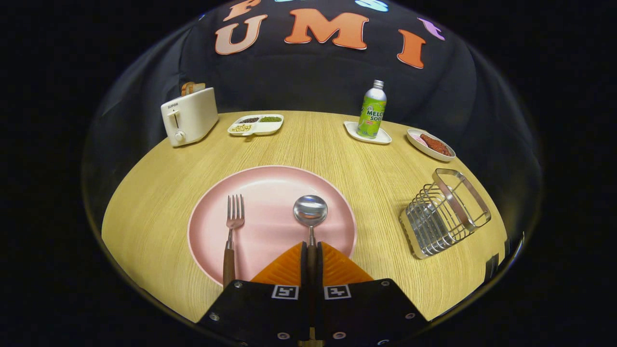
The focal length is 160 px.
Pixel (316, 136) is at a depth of 40.1 centimetres.
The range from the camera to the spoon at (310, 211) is 18.1 centimetres.
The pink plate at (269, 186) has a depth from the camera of 23.2 centimetres.
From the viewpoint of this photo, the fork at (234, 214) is 18.4 centimetres away.
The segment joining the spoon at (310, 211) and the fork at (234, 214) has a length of 9.9 centimetres.
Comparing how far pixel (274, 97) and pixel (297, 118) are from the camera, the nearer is pixel (297, 118).
